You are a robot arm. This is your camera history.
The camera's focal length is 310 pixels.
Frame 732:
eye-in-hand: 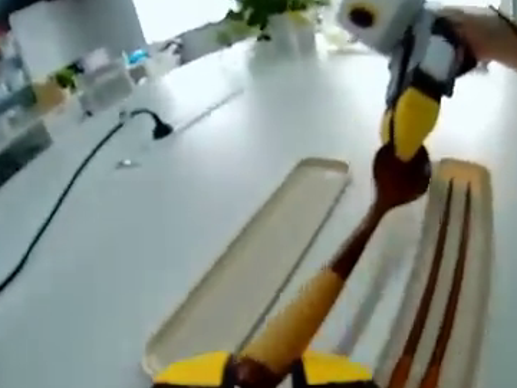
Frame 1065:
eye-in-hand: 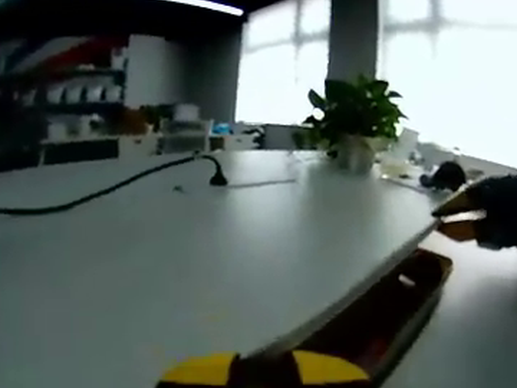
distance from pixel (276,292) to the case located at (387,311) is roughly 8.8 cm
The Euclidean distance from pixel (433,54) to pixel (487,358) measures 267.1 cm.
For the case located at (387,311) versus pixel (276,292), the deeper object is pixel (276,292).
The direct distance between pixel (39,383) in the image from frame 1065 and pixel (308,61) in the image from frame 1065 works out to 347.5 cm.
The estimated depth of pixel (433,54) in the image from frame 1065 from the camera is 205.1 cm.
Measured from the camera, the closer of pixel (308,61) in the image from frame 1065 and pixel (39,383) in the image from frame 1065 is pixel (39,383) in the image from frame 1065.
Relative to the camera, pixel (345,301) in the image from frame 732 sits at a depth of 16.7 cm.
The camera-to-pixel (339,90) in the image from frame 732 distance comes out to 47.3 cm.
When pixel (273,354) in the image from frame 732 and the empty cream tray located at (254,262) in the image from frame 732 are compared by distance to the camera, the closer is pixel (273,354) in the image from frame 732.
